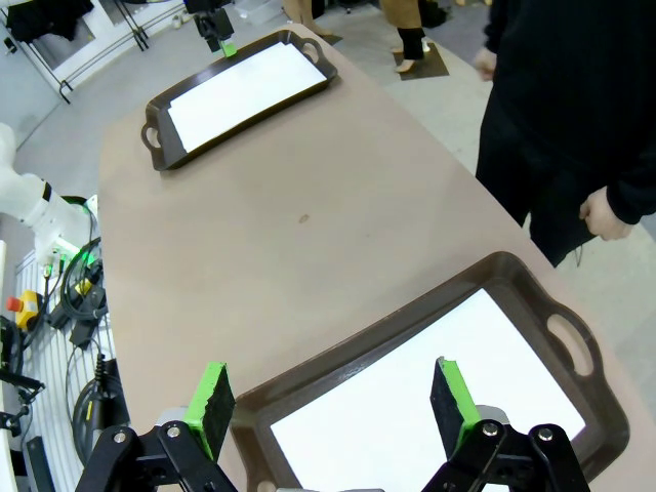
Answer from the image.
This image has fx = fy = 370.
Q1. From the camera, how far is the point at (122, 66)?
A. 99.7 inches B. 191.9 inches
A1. A.

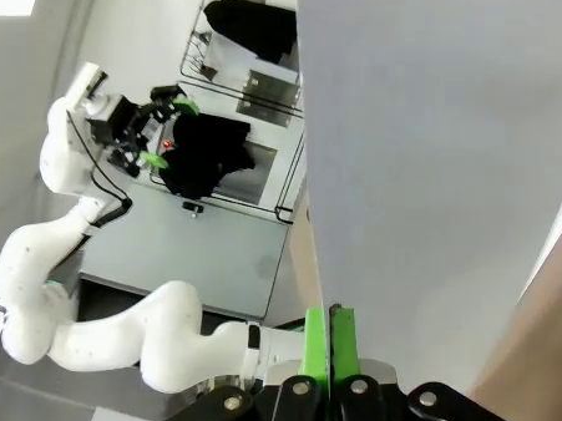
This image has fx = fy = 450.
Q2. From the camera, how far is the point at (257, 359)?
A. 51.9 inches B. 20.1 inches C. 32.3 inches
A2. C.

